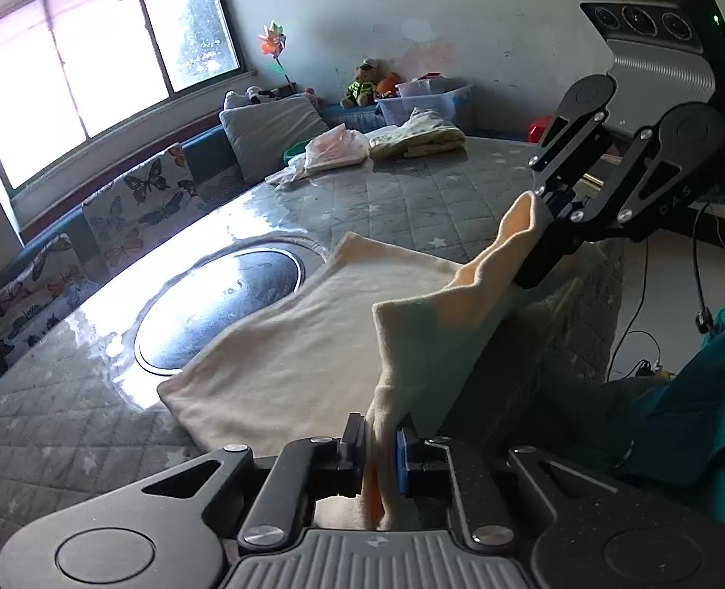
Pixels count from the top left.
Find the depth of the grey quilted table at [430, 190].
(A) 70 in
(B) 39 in
(C) 22 in
C
Between the spot at pixel [261, 102] and the spot at pixel [244, 55], how far is it?
(A) 19 in
(B) 40 in
B
Quick one: the spot at pixel [219, 370] or the spot at pixel [484, 61], which is farther out from the camera?
(A) the spot at pixel [484, 61]
(B) the spot at pixel [219, 370]
A
what is distance of the soft garment at [293, 337] to the camera
(A) 28 in
(B) 14 in
B
How much farther from the camera is the spot at pixel [244, 55] than the spot at pixel [261, 102]?
(A) 21 in
(B) 10 in
A
